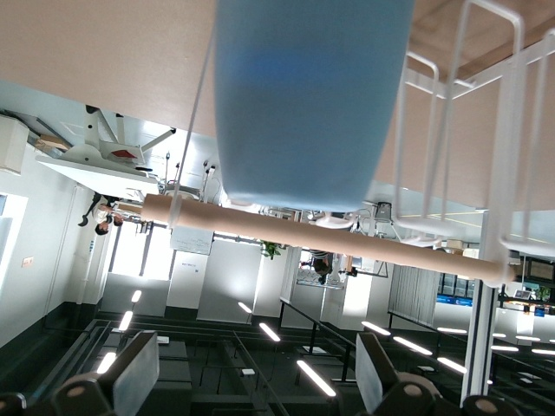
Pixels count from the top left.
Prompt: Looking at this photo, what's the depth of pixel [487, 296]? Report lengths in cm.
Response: Approximately 81.1cm

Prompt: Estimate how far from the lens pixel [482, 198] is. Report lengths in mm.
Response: Approximately 735mm

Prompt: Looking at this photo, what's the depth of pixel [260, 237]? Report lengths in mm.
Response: Approximately 184mm

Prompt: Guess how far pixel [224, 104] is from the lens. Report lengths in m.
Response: Approximately 0.143m

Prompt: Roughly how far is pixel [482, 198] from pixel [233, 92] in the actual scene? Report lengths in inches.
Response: Approximately 29.8in

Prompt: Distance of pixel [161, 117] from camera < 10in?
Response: No

